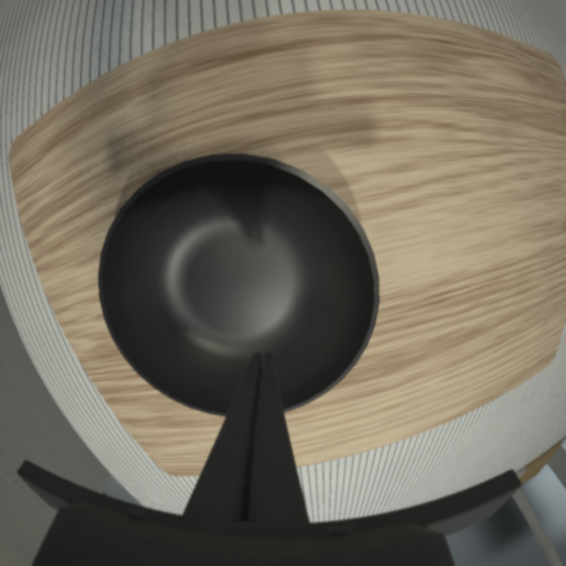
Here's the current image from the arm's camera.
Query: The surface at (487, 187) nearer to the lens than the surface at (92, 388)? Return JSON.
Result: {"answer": true}
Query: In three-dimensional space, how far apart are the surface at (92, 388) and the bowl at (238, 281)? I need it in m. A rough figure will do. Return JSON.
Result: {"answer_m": 0.18}
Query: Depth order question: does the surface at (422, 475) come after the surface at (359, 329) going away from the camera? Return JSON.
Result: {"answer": true}
